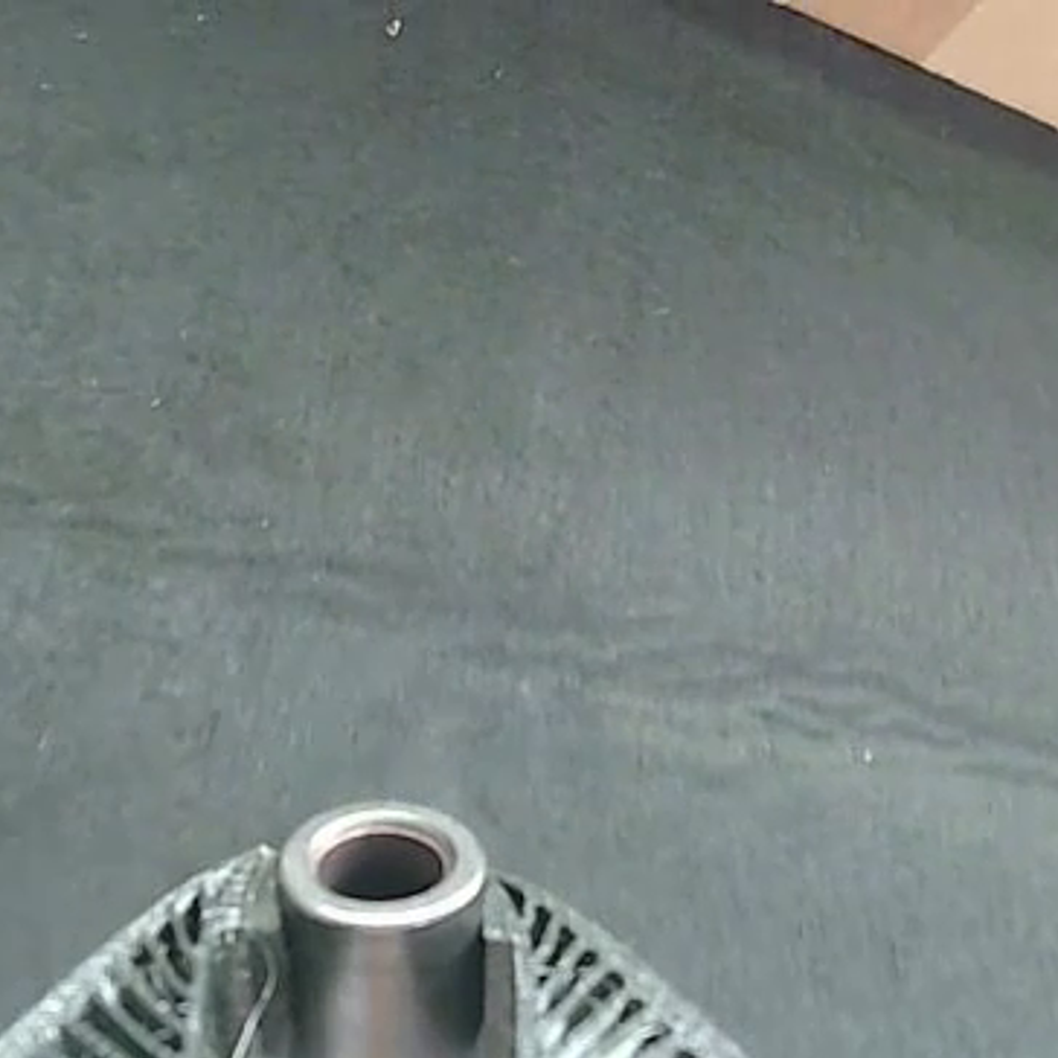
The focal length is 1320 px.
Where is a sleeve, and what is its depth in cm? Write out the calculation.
Location: (379, 1004)
Opposite edges: (286, 1008), (483, 1008)
Apparent span = 483 - 286 = 197 px
Real span ~ 1.9 cm
Depth = focal length * real span / apparent span = 1320 * 1.9 / 197 = 12.7 cm
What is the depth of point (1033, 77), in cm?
38.7
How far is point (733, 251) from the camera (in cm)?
33.2
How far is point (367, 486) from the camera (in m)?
0.27
